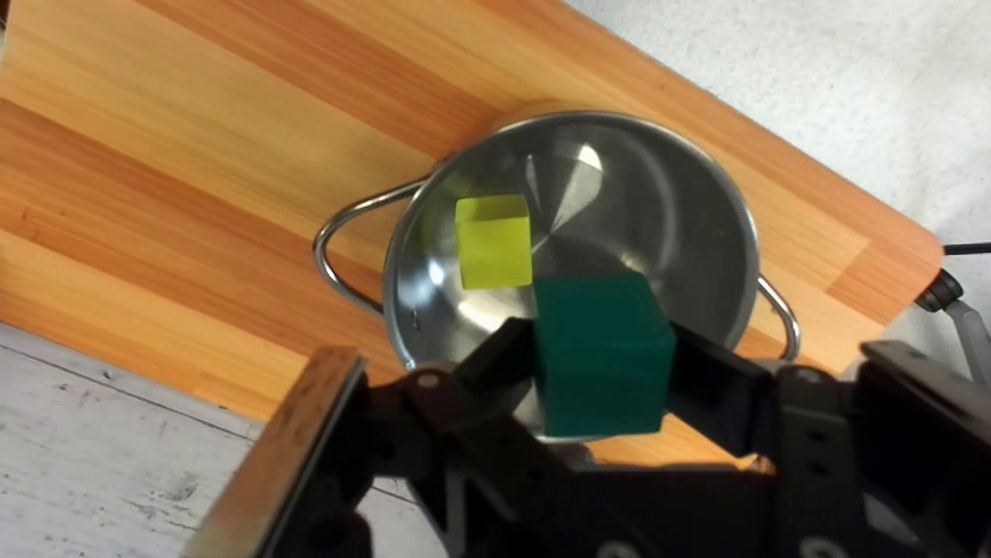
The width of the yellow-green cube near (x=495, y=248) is 3 cm.
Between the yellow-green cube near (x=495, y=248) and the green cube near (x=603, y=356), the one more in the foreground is the green cube.
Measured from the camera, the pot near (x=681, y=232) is 22 cm away.
